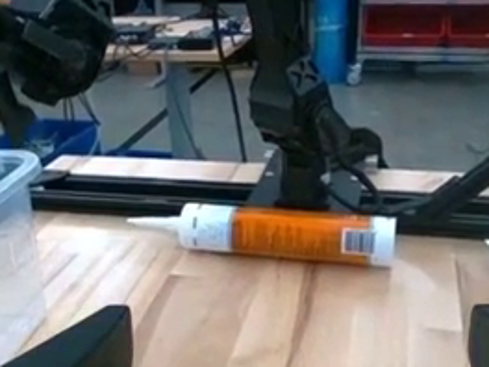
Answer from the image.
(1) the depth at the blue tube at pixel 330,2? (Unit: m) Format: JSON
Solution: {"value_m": 4.120}
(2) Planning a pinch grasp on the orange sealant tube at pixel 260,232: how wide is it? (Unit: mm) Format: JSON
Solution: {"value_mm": 47}
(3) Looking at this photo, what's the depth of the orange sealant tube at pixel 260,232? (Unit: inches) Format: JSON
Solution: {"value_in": 23.9}
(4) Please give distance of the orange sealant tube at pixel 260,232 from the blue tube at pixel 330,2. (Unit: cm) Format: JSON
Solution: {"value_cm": 388.9}
